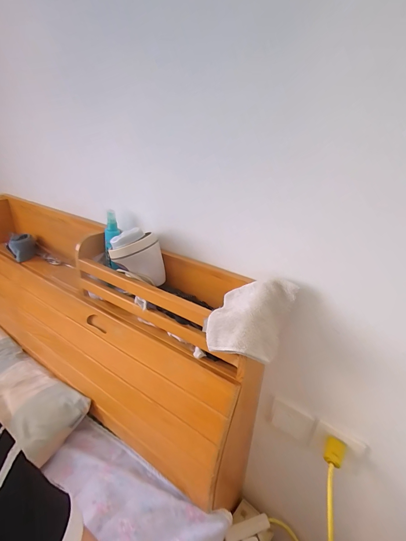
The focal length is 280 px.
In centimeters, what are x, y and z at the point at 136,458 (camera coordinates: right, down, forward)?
(-16.2, 45.5, 68.6)

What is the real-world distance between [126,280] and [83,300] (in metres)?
0.191

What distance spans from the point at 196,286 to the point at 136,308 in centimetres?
13.8

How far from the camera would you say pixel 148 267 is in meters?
0.586

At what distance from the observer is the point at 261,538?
0.698 meters

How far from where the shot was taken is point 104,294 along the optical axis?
2.249 ft

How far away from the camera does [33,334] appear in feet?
2.785

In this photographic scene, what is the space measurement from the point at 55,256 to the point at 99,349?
36.0cm

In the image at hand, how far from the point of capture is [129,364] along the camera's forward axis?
62.7 cm

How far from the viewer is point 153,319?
0.589m

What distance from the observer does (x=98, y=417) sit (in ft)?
2.484

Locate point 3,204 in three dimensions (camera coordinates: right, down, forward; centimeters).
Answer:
(-68.8, -22.8, 97.8)

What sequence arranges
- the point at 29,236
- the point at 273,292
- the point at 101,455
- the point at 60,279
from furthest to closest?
the point at 29,236 > the point at 60,279 > the point at 101,455 > the point at 273,292

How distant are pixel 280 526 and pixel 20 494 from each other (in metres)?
0.751

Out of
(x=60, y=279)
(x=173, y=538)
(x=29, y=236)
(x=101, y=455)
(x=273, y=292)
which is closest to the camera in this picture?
(x=273, y=292)

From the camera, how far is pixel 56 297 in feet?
2.557

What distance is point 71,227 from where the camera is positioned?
836 millimetres

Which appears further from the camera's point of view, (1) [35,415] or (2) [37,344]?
(2) [37,344]

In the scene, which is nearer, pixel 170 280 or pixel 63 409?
pixel 170 280

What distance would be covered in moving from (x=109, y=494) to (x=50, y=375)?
358 millimetres

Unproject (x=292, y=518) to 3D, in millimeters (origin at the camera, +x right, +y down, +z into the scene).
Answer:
(227, 633, 722)

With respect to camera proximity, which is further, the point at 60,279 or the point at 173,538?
the point at 60,279

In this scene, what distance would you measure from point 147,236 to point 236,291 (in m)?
0.217
